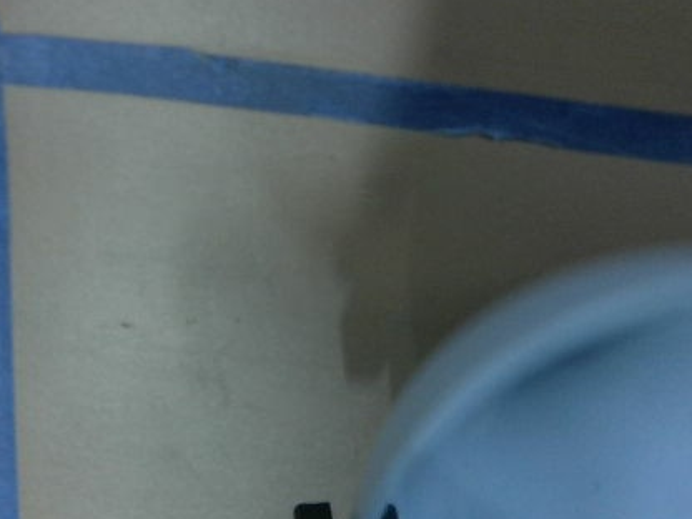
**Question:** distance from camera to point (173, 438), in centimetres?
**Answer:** 19.0

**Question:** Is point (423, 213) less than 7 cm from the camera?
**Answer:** No

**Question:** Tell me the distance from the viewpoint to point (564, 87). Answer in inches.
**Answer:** 6.3

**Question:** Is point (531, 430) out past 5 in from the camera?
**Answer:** Yes

